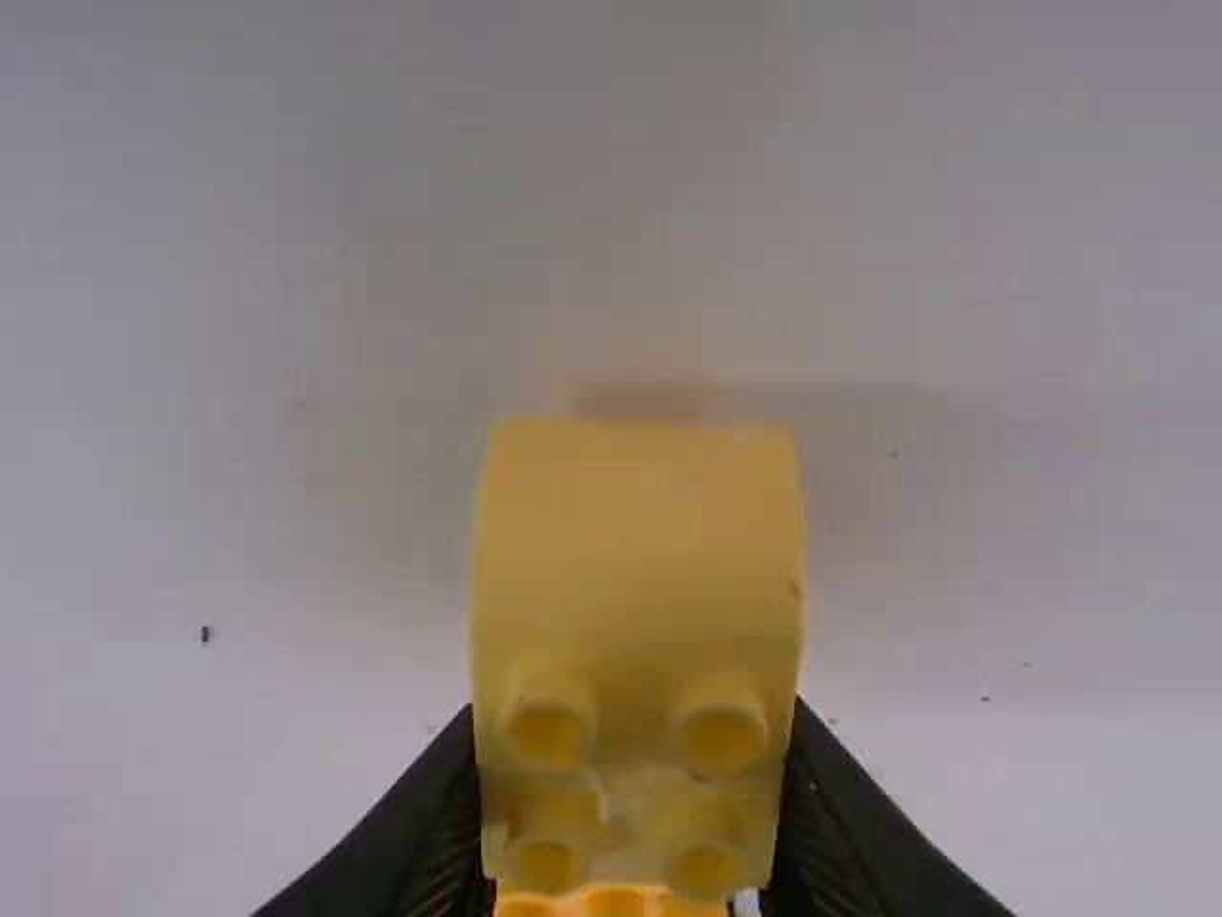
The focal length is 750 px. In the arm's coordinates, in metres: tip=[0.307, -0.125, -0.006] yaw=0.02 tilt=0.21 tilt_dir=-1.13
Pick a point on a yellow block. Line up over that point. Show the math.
Yellow block: pixel (638, 577)
Where the gripper would land: (631, 736)
Error right in the image: about 0.000 m
Error up in the image: about 0.032 m
Image right, in the arm's axes = (cos(yaw), sin(yaw)) = (cos(0.02), sin(0.02)) = (1.000, 0.020)
Image up, in the arm's axes = (-sin(yaw), cos(yaw)) = (-0.020, 1.000)
Move = error right * image right + error up * image up = 0.000 * (1.000, 0.020) + 0.032 * (-0.020, 1.000) = (-0.001, 0.032) m
Goal = tip + move = (0.307, -0.125) + (-0.001, 0.032) = (0.306, -0.093) m
Length of the move = sqrt((-0.001)^2 + 0.032^2) = 0.032 m
Already lined up (within 0.02 m)? 0.032 >= 0.02, so no
